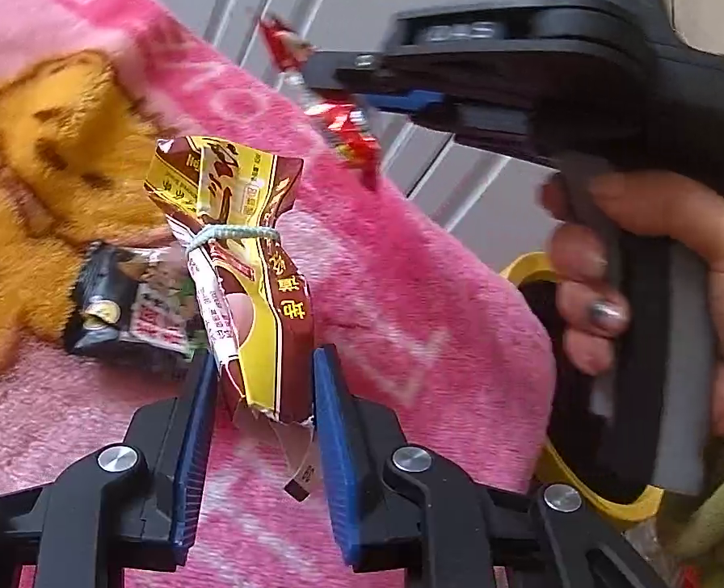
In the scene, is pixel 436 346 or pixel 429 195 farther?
pixel 429 195

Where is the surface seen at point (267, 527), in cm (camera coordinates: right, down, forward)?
(-2.8, 7.9, 15.2)

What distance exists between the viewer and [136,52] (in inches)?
9.76

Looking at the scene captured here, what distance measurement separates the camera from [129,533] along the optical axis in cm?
6.2

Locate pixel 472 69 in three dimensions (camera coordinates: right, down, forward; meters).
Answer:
(0.035, -0.065, 0.135)

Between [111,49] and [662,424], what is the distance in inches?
12.33

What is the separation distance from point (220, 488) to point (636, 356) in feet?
0.46

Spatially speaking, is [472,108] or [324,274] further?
[324,274]

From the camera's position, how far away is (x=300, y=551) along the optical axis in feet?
0.50

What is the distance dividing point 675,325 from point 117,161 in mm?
239

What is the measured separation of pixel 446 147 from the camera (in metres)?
0.78

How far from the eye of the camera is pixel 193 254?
12.7 centimetres

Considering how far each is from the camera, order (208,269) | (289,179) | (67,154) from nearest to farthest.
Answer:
(208,269)
(289,179)
(67,154)

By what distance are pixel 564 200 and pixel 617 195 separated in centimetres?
2.3

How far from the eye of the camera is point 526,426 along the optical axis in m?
0.24

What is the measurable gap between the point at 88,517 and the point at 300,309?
0.266 ft

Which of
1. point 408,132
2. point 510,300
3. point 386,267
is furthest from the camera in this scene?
point 408,132

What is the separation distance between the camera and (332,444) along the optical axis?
0.09m

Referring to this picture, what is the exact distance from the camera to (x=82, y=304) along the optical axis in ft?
0.48

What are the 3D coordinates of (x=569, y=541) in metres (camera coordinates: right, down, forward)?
(0.033, 0.037, 0.064)

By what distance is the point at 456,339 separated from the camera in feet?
0.81

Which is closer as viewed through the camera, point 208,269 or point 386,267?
point 208,269

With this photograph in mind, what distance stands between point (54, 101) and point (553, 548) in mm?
258
